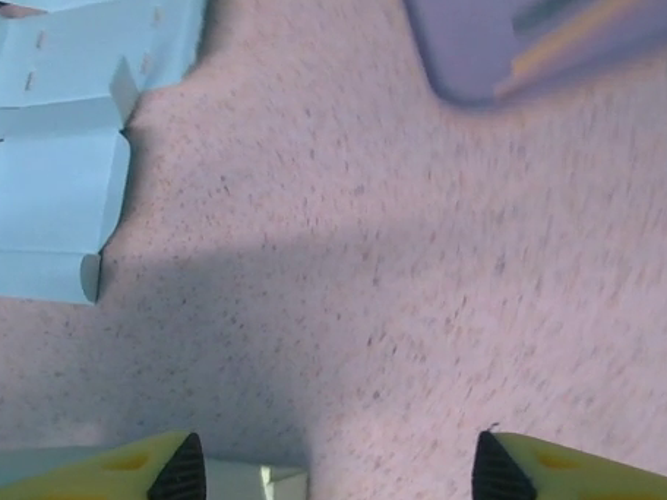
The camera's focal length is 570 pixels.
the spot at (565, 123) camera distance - 32.6 cm
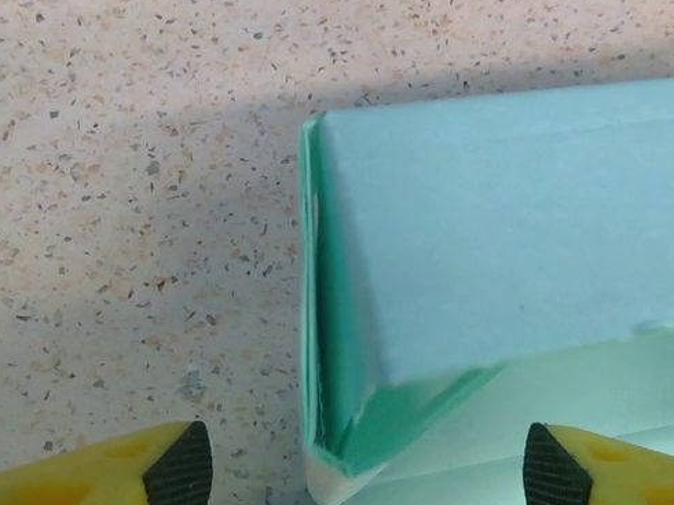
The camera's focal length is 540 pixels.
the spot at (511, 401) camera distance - 15.4 cm
